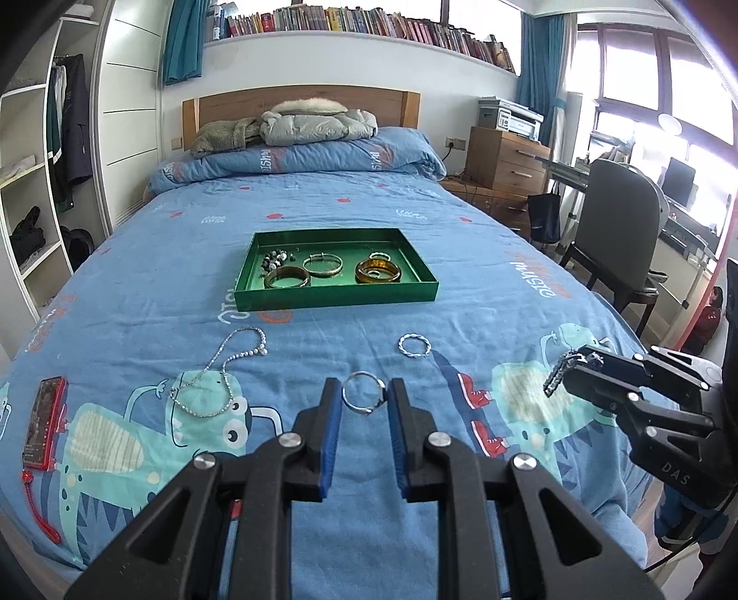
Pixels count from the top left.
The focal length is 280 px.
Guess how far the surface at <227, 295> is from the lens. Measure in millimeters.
405
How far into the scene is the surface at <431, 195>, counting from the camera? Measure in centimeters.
104.6
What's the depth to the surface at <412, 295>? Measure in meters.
0.421
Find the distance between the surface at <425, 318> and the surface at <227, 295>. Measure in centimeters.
30.2
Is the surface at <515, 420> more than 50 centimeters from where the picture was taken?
No.
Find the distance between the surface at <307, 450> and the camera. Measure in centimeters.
7.5
